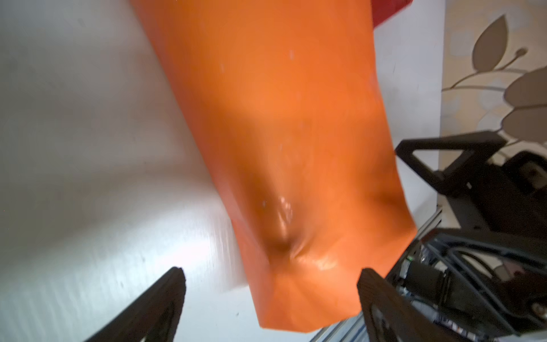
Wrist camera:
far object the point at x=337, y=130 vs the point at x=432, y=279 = The point at x=432, y=279
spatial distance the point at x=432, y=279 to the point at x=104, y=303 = 495 millimetres
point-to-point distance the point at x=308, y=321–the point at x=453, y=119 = 674 millimetres
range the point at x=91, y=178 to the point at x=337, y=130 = 151 millimetres
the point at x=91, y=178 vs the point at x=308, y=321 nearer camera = The point at x=91, y=178
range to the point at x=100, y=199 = 116 millimetres
